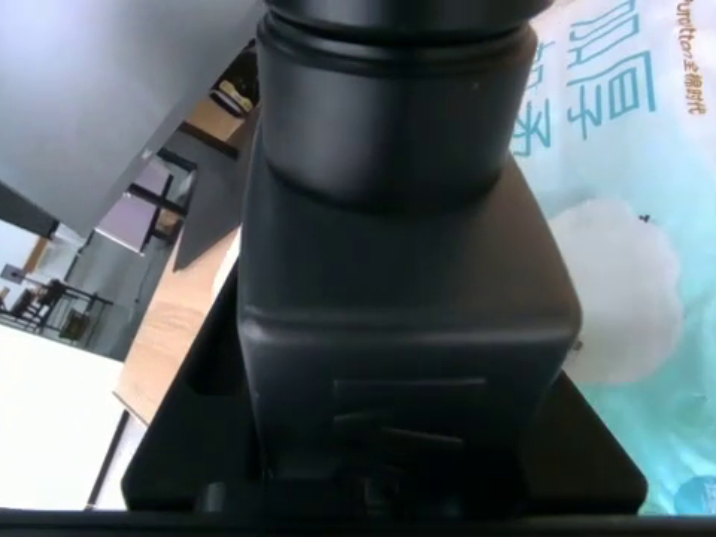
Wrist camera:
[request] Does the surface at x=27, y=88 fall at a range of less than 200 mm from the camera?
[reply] no
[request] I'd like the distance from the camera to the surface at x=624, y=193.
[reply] Approximately 15.7 cm.
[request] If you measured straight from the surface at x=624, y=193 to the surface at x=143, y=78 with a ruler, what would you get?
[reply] Somewhere around 49.5 cm.
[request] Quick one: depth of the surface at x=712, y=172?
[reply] Roughly 14.3 cm.
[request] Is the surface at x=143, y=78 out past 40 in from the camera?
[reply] no
